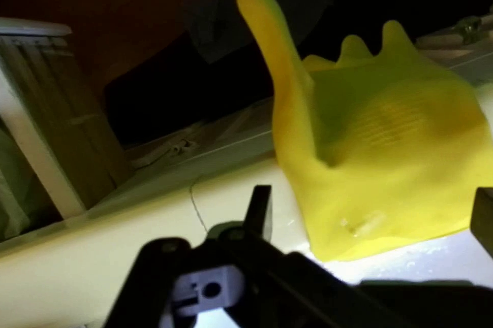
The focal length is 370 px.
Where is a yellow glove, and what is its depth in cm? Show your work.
Pixel: (404, 176)
Opposite edges: (273, 137), (450, 70)
Span in the image = √((450 − 273)² + (137 − 70)²) = 189 px
Actual span ≈ 9.3 cm
Depth = focal length × actual span / span in the image = 370 × 9.3 / 189 = 18.2 cm
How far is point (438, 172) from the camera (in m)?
0.172
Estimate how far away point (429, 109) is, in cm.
17.1
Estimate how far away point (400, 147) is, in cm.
17.1
